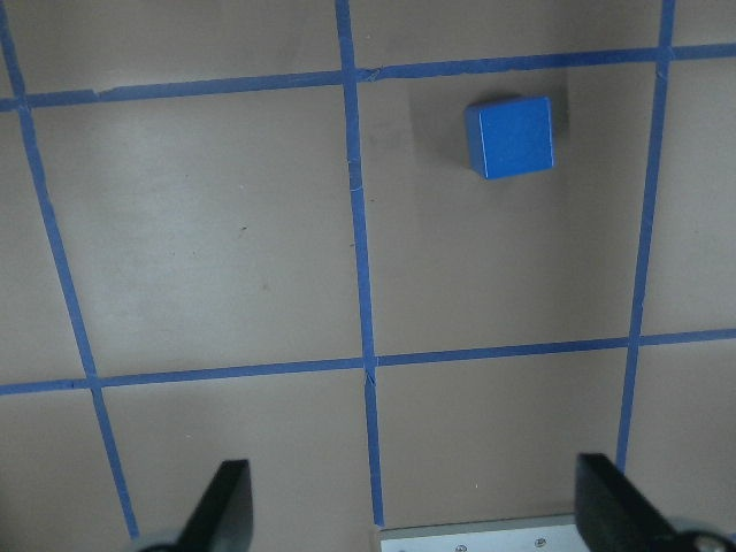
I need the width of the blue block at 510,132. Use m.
The estimated width of the blue block at 510,132 is 0.059 m.
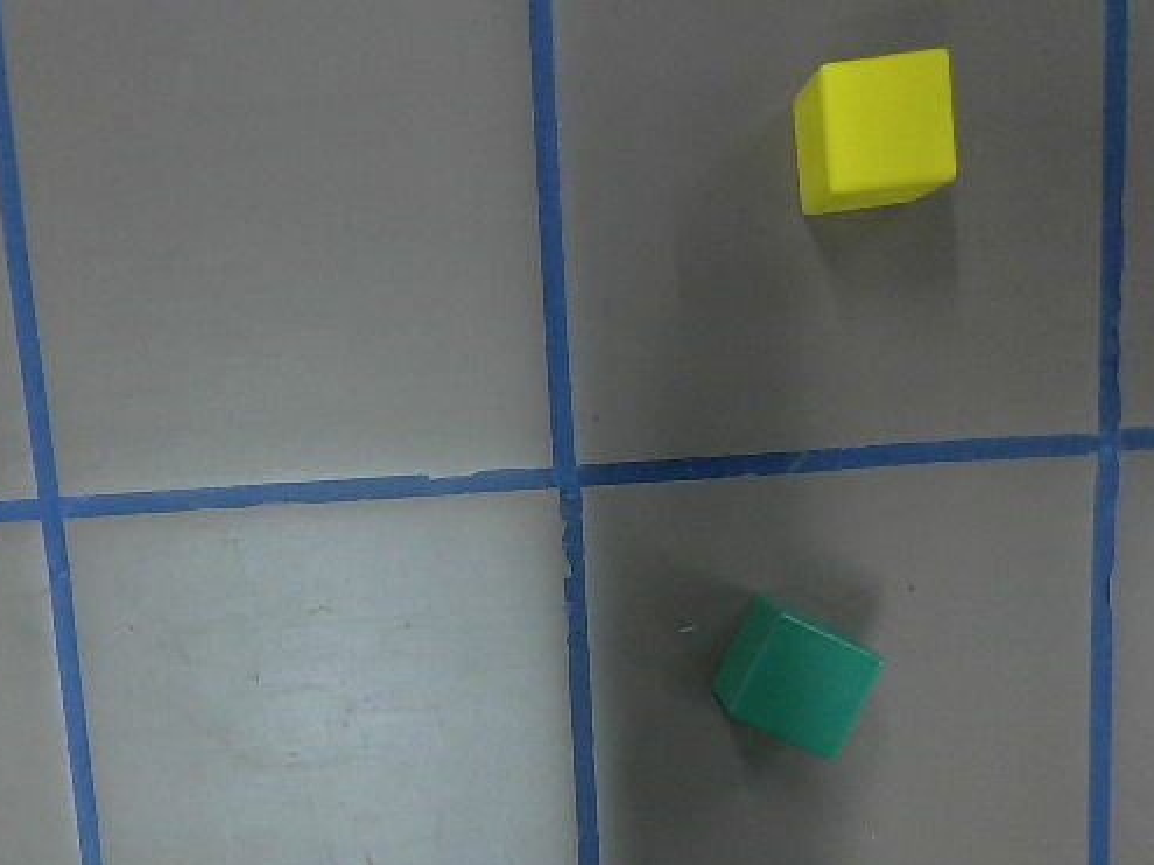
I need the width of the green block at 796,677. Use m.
The estimated width of the green block at 796,677 is 0.060 m.
